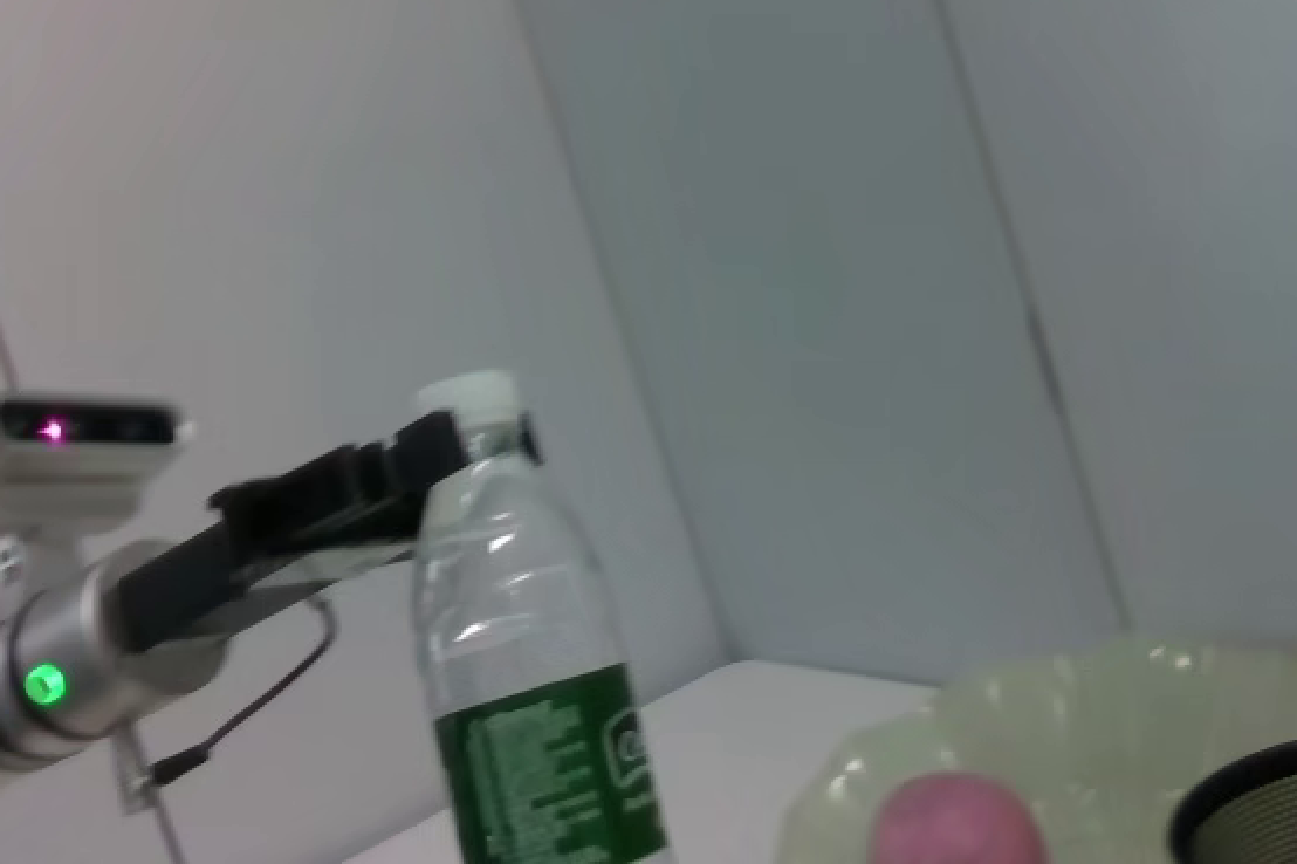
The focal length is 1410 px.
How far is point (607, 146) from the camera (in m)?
0.971
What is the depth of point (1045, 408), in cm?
68.9
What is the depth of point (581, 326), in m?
1.008
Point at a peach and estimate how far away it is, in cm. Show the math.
Location: (956, 827)
Edge pixels: (876, 818), (1033, 818)
Size in the image = 1033 - 876 = 157 px
Physical size: about 5.9 cm
Depth = focal length * physical size / size in the image = 1410 * 5.9 / 157 = 53.0 cm
